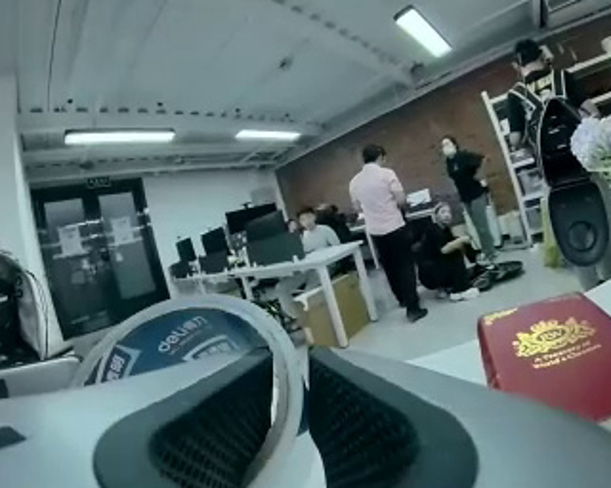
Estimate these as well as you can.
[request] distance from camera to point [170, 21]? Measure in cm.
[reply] 175.9 cm
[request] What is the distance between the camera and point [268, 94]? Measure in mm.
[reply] 3536 mm
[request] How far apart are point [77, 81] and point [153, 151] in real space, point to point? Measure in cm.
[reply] 182.2 cm
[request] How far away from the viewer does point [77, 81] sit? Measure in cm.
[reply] 195.9 cm
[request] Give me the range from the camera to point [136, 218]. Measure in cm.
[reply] 438.2 cm
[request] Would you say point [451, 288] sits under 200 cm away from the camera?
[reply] no
